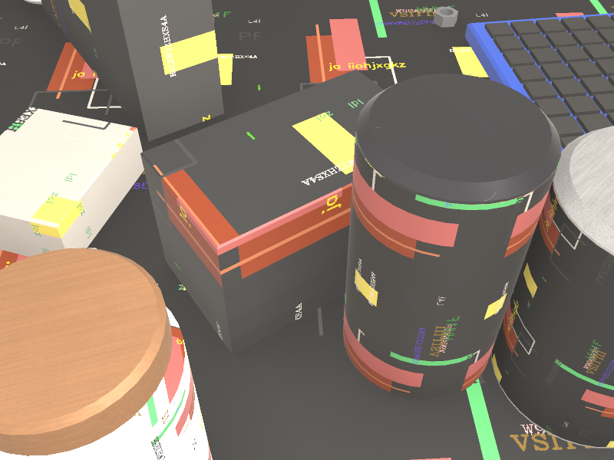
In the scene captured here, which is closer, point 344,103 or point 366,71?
point 344,103

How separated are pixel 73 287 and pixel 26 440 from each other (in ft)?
0.14

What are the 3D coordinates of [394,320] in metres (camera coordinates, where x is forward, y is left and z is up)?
(0.239, -0.032, -0.033)

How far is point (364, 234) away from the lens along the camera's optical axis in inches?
8.86

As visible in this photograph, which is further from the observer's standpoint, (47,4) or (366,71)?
(47,4)

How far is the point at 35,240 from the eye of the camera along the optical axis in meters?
0.32

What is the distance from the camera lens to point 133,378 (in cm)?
16.2

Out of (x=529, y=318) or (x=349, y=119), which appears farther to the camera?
(x=349, y=119)

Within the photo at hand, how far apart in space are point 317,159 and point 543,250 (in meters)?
0.10

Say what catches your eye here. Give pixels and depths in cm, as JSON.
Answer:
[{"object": "can", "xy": [440, 228], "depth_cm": 19.9}, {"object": "nut", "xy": [445, 17], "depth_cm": 49.0}]

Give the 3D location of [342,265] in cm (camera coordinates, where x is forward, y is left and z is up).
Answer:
(29.9, -1.6, -1.6)

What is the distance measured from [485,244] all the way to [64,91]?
1.096 ft

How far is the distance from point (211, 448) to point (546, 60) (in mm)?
329

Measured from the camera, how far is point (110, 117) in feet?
1.37

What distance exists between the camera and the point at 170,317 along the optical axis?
0.20 m

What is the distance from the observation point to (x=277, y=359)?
0.953 ft

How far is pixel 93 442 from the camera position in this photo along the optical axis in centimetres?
16.6

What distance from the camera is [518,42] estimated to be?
0.45 m
